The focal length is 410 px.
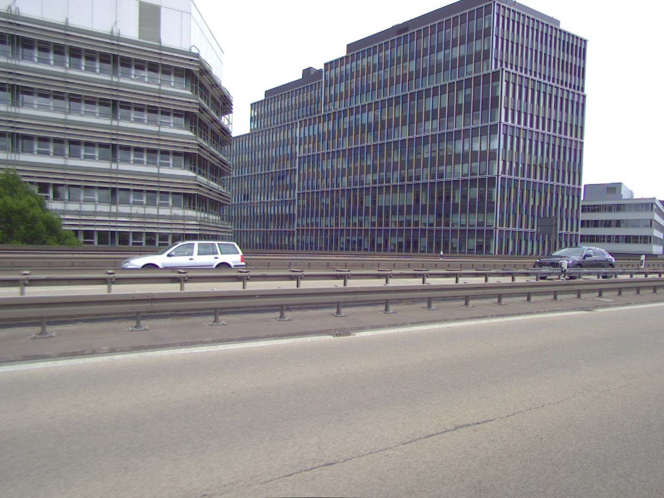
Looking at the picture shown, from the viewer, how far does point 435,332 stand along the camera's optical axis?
7543 mm

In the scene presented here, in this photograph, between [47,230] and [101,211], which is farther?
[101,211]

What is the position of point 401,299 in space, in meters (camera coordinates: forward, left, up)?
(10.49, -1.76, -1.23)

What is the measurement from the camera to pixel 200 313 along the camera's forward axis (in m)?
7.77

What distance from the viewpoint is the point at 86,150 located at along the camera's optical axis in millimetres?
40383

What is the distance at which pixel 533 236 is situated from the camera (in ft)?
249

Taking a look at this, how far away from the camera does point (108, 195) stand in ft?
136

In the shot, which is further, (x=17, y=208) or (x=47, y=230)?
(x=47, y=230)

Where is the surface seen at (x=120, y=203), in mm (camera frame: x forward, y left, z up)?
(41821, 22057, 4515)

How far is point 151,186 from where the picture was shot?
41787 millimetres

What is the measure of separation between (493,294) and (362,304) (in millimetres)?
4820

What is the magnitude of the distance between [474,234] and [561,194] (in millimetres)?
20535

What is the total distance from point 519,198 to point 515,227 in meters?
5.18

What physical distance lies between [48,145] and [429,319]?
43.7 metres

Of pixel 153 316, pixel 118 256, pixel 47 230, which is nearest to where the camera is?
pixel 153 316

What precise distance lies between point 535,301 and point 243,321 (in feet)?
28.3

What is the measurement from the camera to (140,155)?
42.6 meters

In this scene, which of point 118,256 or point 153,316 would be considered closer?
point 153,316

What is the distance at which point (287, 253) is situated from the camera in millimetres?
23734

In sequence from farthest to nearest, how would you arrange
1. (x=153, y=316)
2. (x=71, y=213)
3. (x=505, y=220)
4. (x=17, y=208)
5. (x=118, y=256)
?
1. (x=505, y=220)
2. (x=71, y=213)
3. (x=17, y=208)
4. (x=118, y=256)
5. (x=153, y=316)

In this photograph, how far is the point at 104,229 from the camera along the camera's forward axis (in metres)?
41.3

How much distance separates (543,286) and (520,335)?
525 cm

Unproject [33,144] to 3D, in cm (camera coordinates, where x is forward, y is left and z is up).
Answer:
(3833, 2878, 966)
